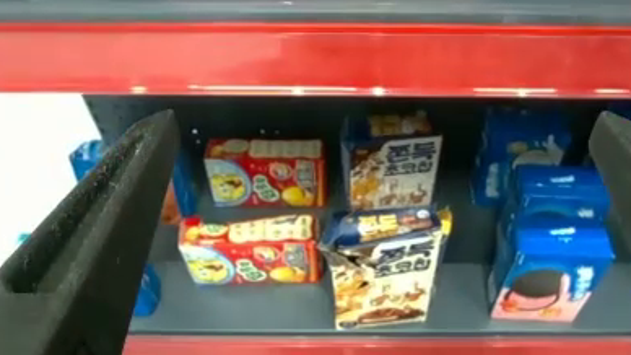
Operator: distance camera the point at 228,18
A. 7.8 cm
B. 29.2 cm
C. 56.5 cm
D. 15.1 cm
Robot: B
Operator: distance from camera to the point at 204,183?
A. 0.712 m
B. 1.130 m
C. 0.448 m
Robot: A
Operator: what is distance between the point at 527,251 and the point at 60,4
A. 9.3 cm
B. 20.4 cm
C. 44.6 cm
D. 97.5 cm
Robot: C
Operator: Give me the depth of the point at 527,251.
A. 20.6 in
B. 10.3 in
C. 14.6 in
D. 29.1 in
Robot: A
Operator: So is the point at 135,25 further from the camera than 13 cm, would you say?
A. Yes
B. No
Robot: A
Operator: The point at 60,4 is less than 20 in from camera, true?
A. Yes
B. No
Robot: A
